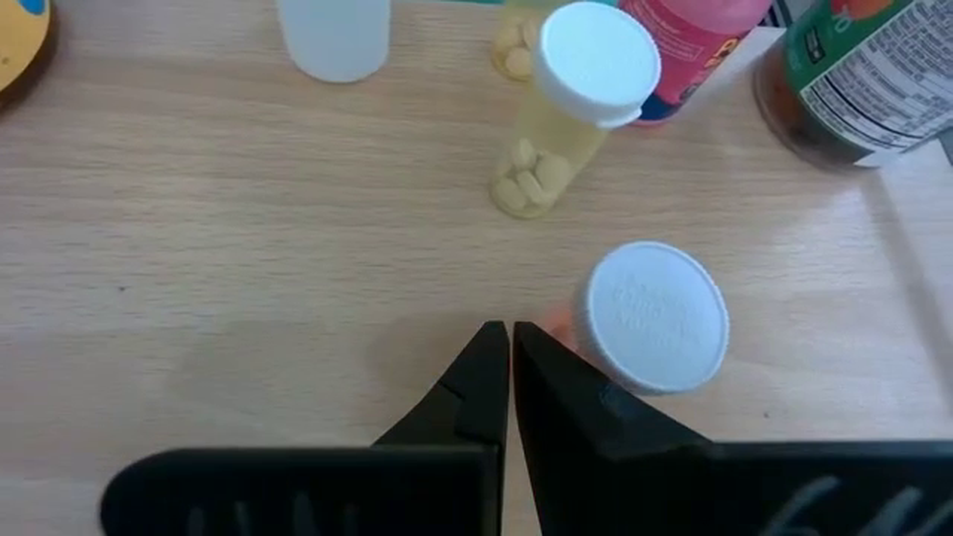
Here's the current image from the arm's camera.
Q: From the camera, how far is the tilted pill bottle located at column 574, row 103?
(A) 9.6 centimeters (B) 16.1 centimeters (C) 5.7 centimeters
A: A
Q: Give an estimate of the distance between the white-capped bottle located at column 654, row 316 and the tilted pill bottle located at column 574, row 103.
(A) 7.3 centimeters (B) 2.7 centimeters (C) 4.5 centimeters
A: C
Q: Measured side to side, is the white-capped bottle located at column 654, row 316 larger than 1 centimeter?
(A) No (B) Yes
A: B
